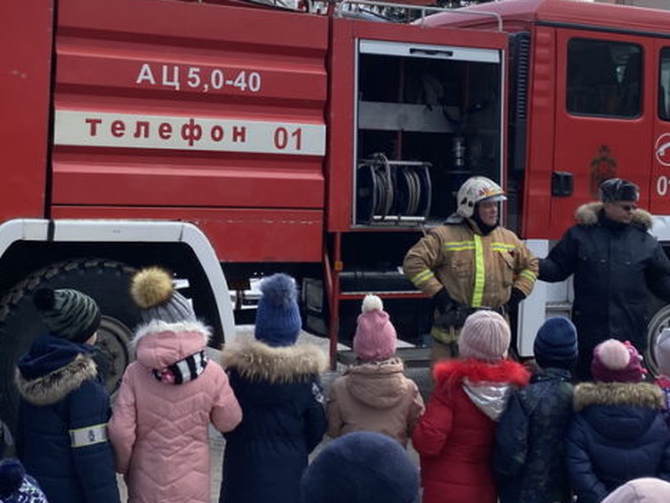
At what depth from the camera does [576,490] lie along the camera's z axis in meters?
3.54

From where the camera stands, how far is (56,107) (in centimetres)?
560

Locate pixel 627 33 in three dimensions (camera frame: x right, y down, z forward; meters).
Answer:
(2.13, -1.59, 7.03)

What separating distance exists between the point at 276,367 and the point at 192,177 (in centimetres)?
254

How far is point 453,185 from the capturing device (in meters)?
7.14

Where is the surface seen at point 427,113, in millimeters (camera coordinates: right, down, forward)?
(676, -1007, 7057)

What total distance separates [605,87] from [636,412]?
13.4 feet

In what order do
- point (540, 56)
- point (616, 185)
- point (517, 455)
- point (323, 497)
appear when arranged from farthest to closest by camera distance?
point (540, 56) > point (616, 185) > point (517, 455) > point (323, 497)

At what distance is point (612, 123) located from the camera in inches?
277

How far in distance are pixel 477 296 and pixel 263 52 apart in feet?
6.65

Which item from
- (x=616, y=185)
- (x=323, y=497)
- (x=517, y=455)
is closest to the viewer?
(x=323, y=497)

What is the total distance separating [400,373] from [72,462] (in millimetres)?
1264

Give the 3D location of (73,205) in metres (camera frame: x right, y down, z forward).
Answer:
(-1.53, -0.27, 5.68)

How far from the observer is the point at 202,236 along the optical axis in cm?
588

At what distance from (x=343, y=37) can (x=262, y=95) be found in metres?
0.69

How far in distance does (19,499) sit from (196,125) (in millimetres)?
4307

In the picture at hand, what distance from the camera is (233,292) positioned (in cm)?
671

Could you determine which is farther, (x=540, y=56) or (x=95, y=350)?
(x=540, y=56)

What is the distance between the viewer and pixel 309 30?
618cm

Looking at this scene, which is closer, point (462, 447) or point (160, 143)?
point (462, 447)

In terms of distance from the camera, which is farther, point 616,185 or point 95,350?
point 616,185

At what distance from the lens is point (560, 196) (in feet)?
22.7

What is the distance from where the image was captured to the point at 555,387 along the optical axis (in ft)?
11.9
